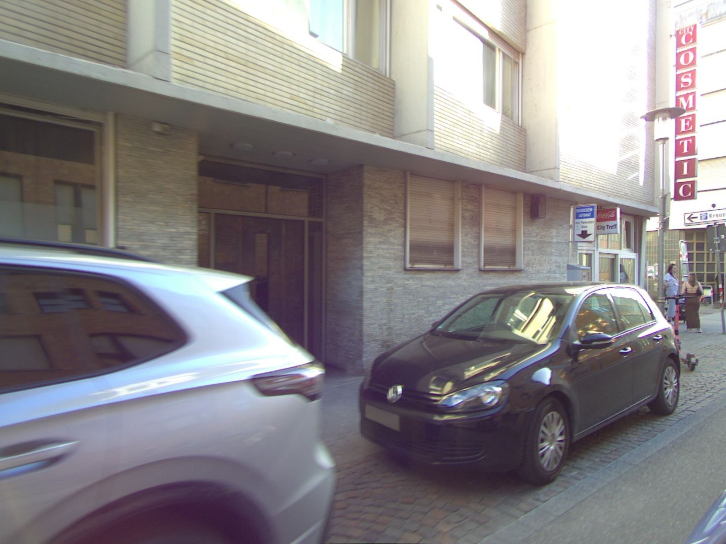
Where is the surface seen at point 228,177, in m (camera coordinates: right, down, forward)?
(-2.70, -1.83, 9.20)

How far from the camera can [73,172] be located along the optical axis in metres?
4.85

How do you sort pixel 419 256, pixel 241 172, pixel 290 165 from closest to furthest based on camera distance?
pixel 290 165, pixel 419 256, pixel 241 172

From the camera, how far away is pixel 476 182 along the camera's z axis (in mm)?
8122

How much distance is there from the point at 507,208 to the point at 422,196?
228 centimetres

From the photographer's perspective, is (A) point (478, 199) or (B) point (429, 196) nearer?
(B) point (429, 196)

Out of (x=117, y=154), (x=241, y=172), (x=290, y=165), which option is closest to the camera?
(x=117, y=154)

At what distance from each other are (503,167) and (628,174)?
241 inches

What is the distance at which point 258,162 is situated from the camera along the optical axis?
6.58 metres

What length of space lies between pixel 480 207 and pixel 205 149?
4.81 metres

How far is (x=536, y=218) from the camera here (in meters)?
9.23

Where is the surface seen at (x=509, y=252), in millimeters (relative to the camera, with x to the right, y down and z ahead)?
(2939, -369, 8891)

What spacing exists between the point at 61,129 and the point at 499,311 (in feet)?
16.2

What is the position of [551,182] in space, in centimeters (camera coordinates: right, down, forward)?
(361, -165, 847)

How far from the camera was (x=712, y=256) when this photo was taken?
71.8ft

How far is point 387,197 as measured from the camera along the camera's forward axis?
23.0ft

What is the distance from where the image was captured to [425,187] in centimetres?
756

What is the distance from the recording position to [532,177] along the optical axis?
8083mm

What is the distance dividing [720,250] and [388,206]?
2292 centimetres

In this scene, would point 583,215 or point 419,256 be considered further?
point 583,215

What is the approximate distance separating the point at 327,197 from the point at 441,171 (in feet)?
6.33

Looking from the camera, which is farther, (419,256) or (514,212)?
(514,212)

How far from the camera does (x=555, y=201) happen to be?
31.4 feet
